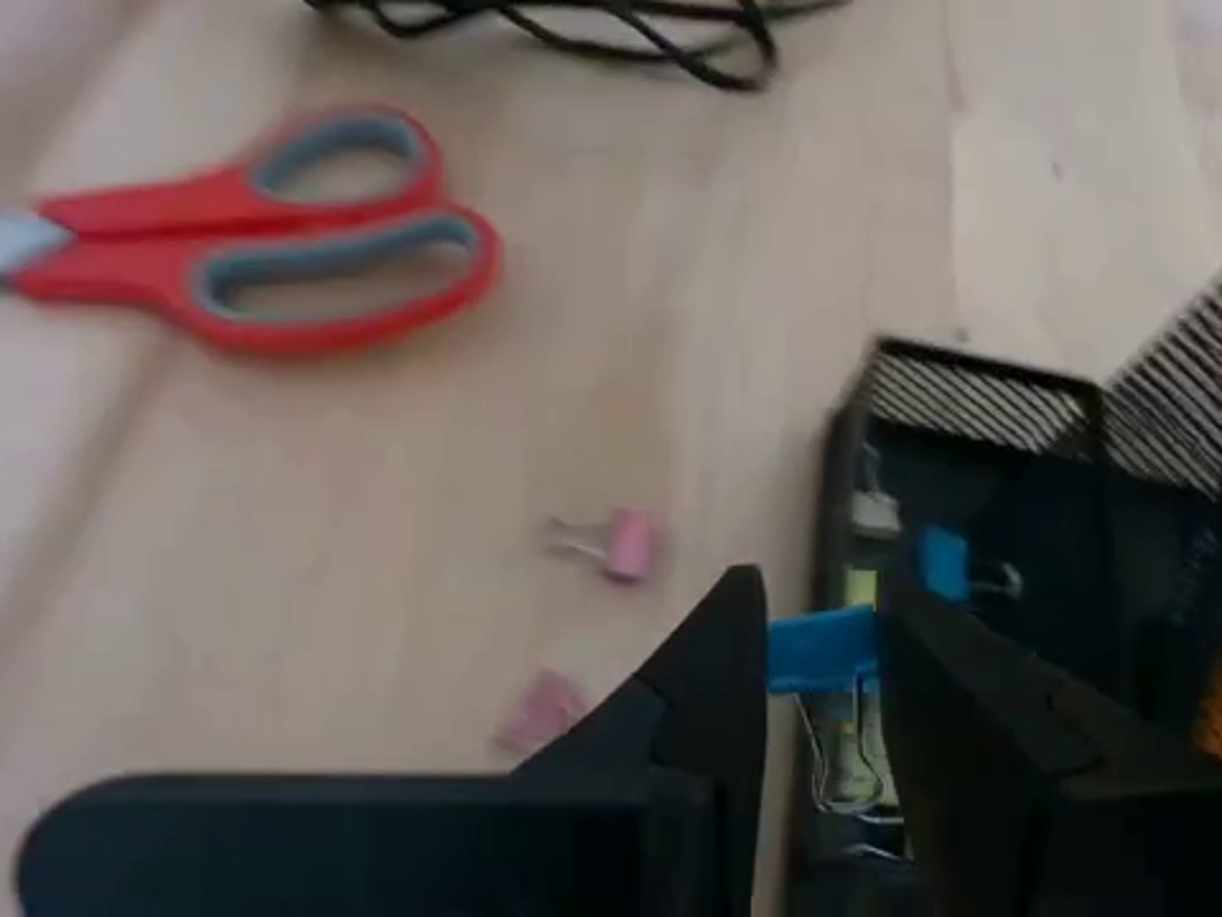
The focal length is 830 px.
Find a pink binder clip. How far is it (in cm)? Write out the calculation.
Position in the image: (614, 543)
Edge pixels: (551, 545), (655, 545)
Apparent size = 655 - 551 = 104 px
Real size ≈ 2.3 cm
Distance from the camera = focal length · real size / apparent size = 830 · 2.3 / 104 = 18.4 cm
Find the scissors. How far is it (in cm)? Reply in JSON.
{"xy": [151, 245], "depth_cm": 18.5}
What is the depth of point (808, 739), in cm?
17.0
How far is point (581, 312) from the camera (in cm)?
21.0
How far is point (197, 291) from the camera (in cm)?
18.1
